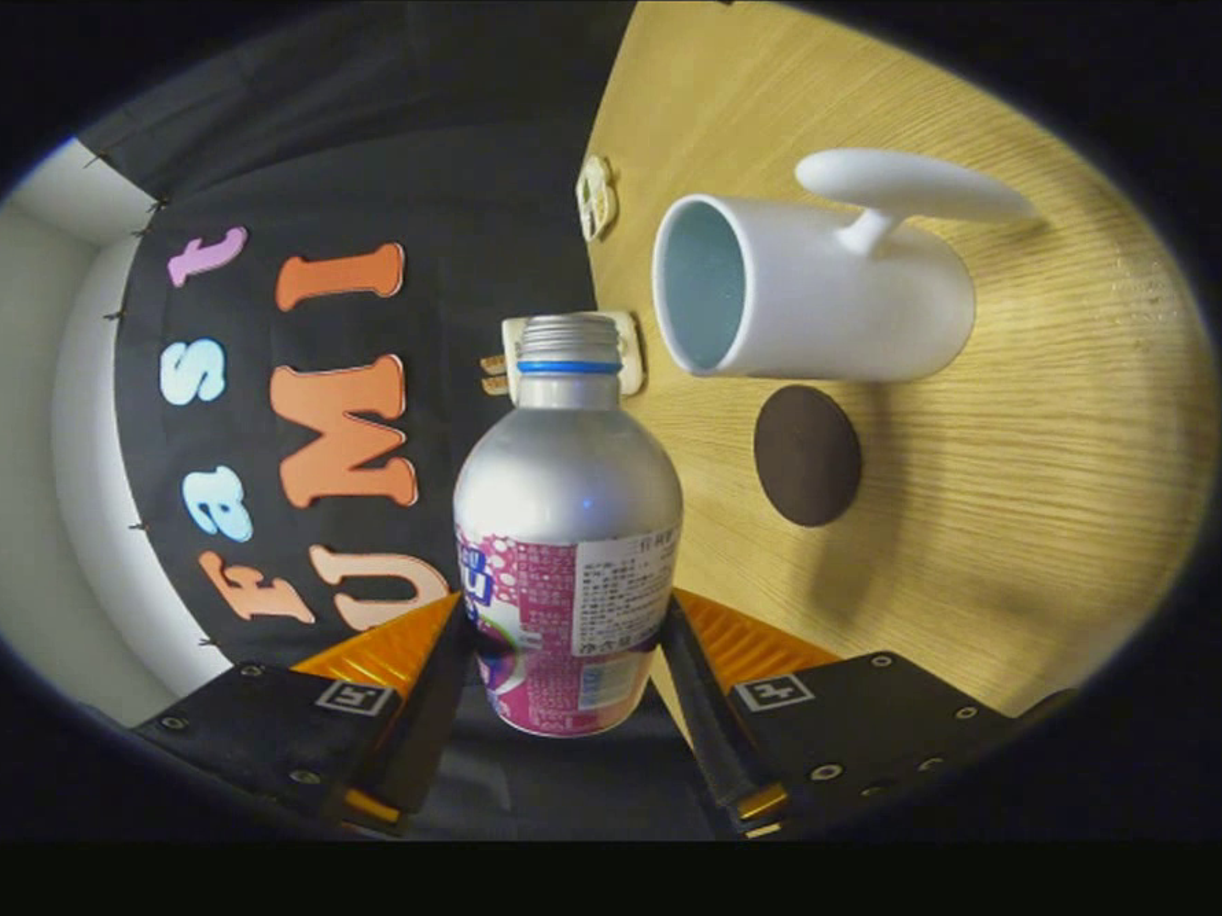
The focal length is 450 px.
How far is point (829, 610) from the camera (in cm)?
21.2
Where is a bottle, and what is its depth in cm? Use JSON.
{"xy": [567, 488], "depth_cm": 10.3}
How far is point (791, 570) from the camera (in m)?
0.258
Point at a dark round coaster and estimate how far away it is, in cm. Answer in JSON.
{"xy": [805, 437], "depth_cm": 23.0}
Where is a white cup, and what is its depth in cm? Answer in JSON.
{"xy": [805, 293], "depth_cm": 11.2}
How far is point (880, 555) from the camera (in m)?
0.169
